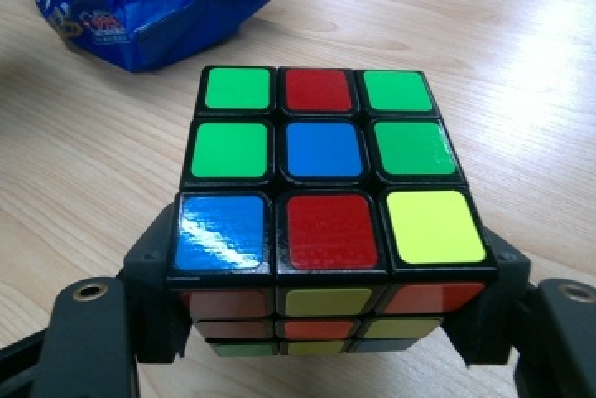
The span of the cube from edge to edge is 5.7cm.
